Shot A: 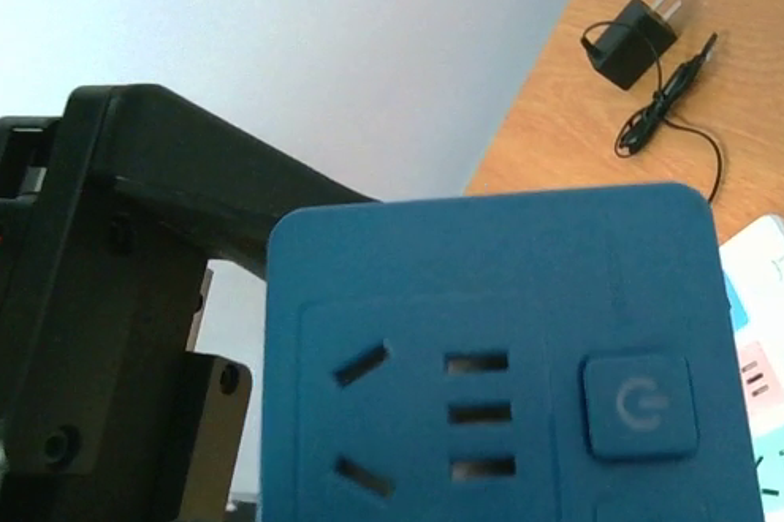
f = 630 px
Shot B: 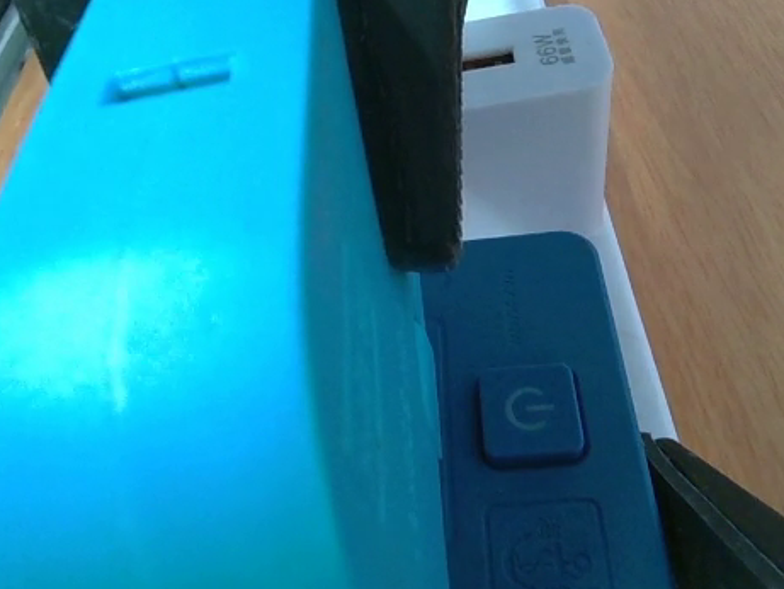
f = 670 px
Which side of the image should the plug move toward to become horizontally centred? right
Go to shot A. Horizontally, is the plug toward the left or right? right
